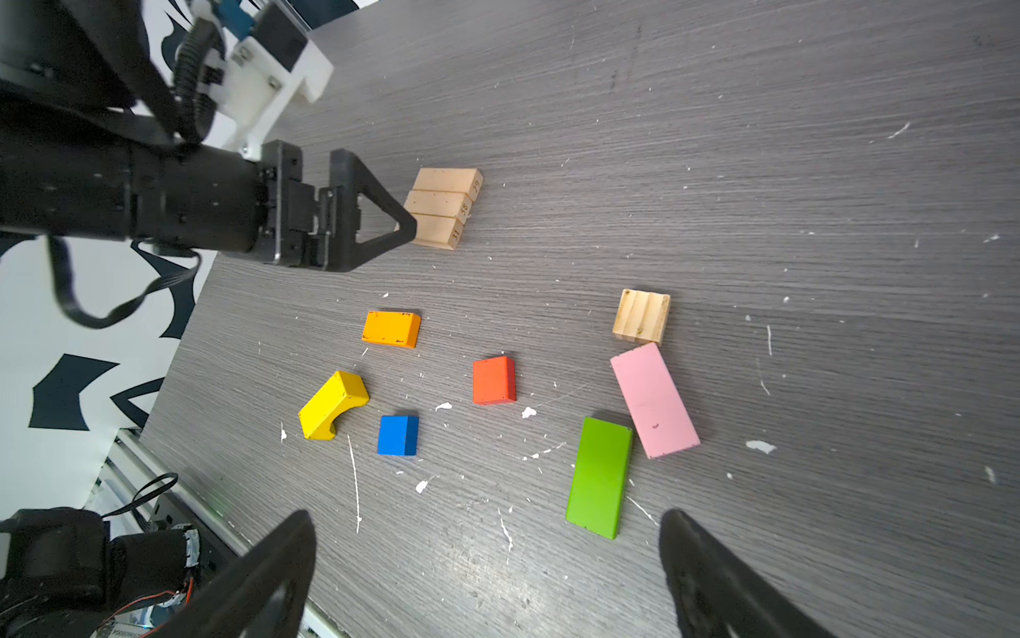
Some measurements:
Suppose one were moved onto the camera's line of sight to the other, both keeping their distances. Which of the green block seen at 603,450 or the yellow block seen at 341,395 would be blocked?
The yellow block.

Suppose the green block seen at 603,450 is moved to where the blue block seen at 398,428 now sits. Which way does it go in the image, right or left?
Left.

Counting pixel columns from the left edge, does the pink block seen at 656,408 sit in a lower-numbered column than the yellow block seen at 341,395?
No.

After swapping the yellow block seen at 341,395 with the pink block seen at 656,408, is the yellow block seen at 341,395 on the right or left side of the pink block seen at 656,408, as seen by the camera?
Right.

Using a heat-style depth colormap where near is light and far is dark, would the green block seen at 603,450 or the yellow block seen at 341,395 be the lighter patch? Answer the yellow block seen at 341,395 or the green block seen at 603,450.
The green block.

